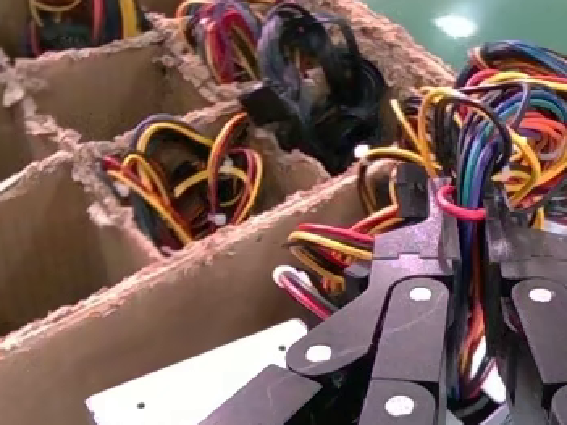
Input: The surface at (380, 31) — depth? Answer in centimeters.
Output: 43.3 centimeters
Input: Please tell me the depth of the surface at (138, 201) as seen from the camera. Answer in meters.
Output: 0.346 meters
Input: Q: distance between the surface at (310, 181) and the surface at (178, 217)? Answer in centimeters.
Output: 6.8 centimeters
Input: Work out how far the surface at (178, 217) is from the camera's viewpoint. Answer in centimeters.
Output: 36.1 centimeters
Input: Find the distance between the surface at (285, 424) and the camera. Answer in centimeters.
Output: 9.1 centimeters
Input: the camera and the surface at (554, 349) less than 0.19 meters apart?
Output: yep
